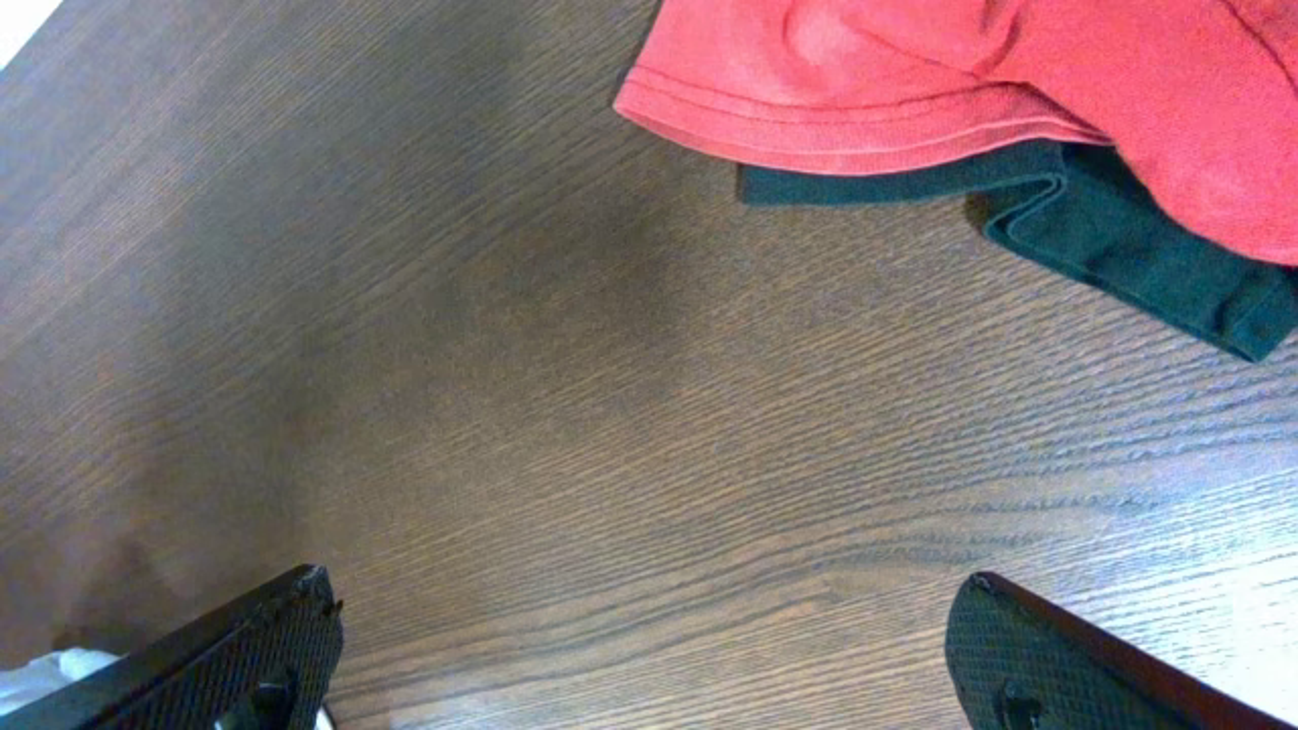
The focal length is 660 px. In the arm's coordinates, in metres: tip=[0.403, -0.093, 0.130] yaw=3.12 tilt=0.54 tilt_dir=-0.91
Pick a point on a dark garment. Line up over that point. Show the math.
Dark garment: at (1075, 220)
Where the gripper would land: (789, 459)
Error right in the picture: about 0.081 m
Error up in the picture: about 0.075 m
Picture right, in the arm's axes = (cos(yaw), sin(yaw)) = (cos(3.12), sin(3.12)) = (-1.000, 0.022)
Picture up, in the arm's axes = (-sin(yaw), cos(yaw)) = (-0.022, -1.000)
Move = error right * picture right + error up * picture up = 0.081 * (-1.000, 0.022) + 0.075 * (-0.022, -1.000) = (-0.083, -0.073) m
New position = tip + move = (0.403, -0.093) + (-0.083, -0.073) = (0.320, -0.166) m
Length of the move = sqrt((-0.083)^2 + (-0.073)^2) = 0.111 m
Lined up to begin with (within 0.02 m)? 0.111 >= 0.02, so no
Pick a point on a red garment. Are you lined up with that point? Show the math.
Red garment: at (844, 88)
Where the gripper would land: (789, 459)
Error right in the picture: about 0.018 m
Error up in the picture: about 0.119 m
Picture right, in the arm's axes = (cos(yaw), sin(yaw)) = (cos(3.12), sin(3.12)) = (-1.000, 0.022)
Picture up, in the arm's axes = (-sin(yaw), cos(yaw)) = (-0.022, -1.000)
Move = error right * picture right + error up * picture up = 0.018 * (-1.000, 0.022) + 0.119 * (-0.022, -1.000) = (-0.021, -0.119) m
New position = tip + move = (0.403, -0.093) + (-0.021, -0.119) = (0.382, -0.212) m
Length of the move = sqrt((-0.021)^2 + (-0.119)^2) = 0.121 m
Lined up (within 0.02 m)? 0.121 >= 0.02, so no
